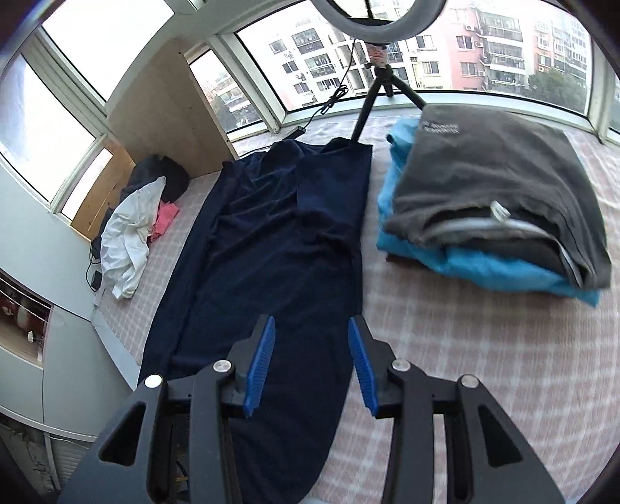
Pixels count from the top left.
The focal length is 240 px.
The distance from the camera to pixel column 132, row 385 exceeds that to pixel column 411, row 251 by 12.8 cm.
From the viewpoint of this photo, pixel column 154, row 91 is 39.8 cm away.
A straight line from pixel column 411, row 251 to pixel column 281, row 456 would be 27.4 cm long.
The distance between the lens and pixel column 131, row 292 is 49.7 cm.
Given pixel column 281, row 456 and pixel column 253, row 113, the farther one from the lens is pixel column 253, row 113.
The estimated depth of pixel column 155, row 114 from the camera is 46.6 cm.
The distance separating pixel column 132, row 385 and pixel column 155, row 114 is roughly 68.2 cm.
